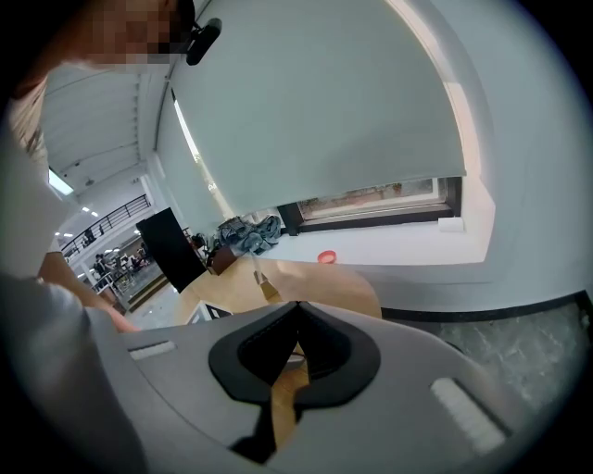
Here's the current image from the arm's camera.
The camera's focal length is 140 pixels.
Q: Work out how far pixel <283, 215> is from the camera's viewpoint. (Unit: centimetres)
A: About 94.0 cm.
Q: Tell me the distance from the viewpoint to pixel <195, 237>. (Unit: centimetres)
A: About 214.3 cm.
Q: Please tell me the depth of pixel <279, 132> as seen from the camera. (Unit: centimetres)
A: About 60.4 cm.
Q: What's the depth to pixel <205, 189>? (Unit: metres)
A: About 1.327 m.
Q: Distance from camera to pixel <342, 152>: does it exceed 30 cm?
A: Yes.
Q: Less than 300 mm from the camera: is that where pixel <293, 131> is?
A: No.
